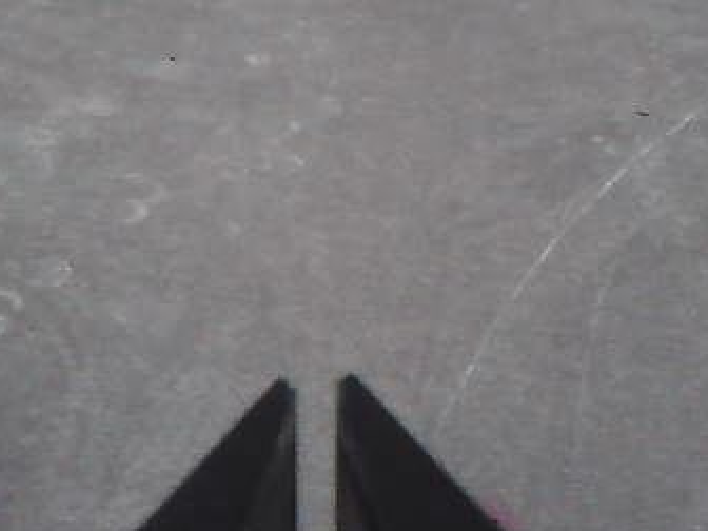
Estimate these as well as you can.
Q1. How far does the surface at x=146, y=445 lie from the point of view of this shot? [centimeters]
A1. Maybe 26.3 cm.

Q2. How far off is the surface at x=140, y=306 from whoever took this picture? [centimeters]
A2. Roughly 30.7 cm from the viewpoint.

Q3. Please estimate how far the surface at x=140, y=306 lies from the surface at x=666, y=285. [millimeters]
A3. I'd say 190 mm.

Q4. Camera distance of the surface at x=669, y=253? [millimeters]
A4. Estimated at 371 mm.

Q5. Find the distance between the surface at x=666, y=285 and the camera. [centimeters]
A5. About 35.6 cm from the camera.

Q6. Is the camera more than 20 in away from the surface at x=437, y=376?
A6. No

